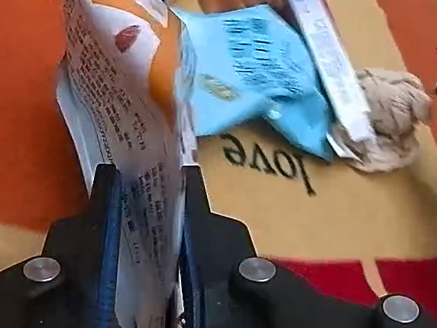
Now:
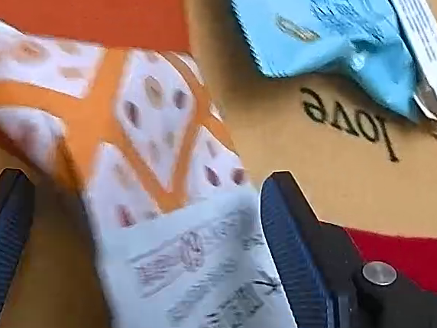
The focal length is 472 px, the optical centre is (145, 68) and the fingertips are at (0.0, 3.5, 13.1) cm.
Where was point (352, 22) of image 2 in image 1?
[271, 76]
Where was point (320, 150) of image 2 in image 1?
[239, 189]
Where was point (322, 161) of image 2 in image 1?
[240, 199]
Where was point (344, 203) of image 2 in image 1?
[262, 235]
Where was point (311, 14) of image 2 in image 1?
[233, 70]
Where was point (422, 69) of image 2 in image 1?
[337, 113]
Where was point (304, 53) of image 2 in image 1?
[224, 111]
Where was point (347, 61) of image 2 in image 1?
[266, 114]
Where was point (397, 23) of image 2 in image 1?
[314, 71]
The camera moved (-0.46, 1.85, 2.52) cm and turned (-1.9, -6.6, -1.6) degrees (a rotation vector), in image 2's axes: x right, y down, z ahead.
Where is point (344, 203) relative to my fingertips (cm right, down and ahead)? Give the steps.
In image 1: (262, 235)
Lens distortion: too large to triangulate
Depth by eye ~ 17.0 cm
Right of the camera ~ 7.9 cm
Down from the camera ~ 5.4 cm
From the fingertips = (right, down, depth) - fingertips = (7.9, 5.4, 17.0) - (0.0, 3.5, 13.1) = (7.9, 1.9, 3.9) cm
Between the fingers? no
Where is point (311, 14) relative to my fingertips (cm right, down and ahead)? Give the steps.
In image 1: (233, 70)
Lens distortion: too large to triangulate
Depth by eye ~ 19.1 cm
Right of the camera ~ 7.0 cm
Down from the camera ~ -2.3 cm
From the fingertips = (right, down, depth) - fingertips = (7.0, -2.3, 19.1) - (0.0, 3.5, 13.1) = (7.0, -5.8, 6.0) cm
Between the fingers? no
